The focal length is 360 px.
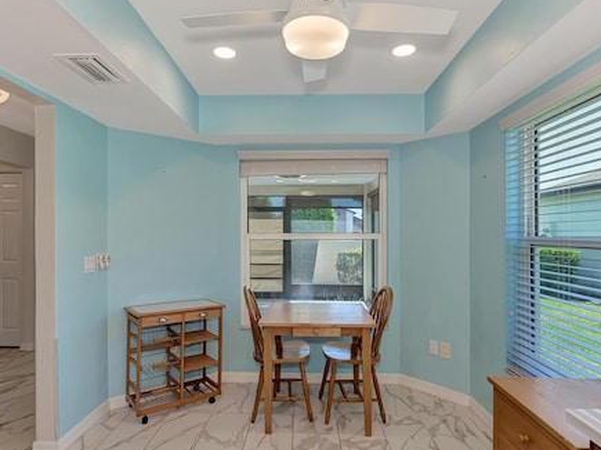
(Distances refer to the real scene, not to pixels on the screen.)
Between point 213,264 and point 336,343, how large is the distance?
4.27ft

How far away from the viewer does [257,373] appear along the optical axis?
3271 mm

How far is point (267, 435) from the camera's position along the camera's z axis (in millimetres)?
2403

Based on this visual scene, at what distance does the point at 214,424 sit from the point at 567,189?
2651 mm

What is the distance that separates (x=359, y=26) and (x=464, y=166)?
1.80m

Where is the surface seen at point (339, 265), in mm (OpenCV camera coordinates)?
(376, 402, 3508)

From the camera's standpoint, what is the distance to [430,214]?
10.2 feet

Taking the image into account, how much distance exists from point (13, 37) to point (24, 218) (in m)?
3.43

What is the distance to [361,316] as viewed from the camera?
2685mm

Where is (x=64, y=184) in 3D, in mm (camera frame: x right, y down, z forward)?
(-1537, -261, 2351)

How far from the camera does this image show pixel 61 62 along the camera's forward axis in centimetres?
178

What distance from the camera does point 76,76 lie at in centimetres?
194

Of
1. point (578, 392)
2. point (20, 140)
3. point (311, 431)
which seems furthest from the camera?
point (20, 140)

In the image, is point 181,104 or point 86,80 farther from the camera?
point 181,104

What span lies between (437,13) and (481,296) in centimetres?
205

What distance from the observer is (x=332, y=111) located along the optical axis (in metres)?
2.97

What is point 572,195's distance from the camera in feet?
6.15

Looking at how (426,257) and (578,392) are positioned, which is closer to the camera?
(578,392)

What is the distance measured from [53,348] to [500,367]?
9.62ft

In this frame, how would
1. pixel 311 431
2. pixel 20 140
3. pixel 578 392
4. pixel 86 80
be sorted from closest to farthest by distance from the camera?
1. pixel 578 392
2. pixel 86 80
3. pixel 311 431
4. pixel 20 140

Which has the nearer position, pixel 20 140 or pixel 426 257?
pixel 426 257

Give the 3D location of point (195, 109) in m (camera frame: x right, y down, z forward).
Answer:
(-0.84, -0.91, 2.90)

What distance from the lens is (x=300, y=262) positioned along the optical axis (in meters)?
3.50
